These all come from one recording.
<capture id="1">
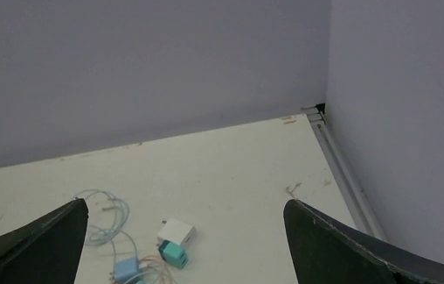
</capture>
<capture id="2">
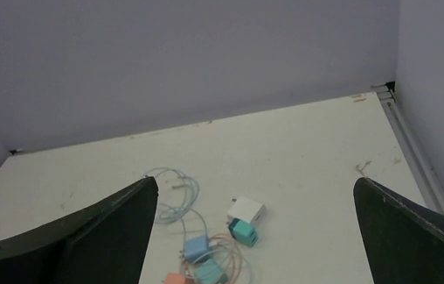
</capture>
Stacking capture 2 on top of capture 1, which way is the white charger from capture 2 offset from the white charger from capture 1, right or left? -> right
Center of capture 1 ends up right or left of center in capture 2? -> right
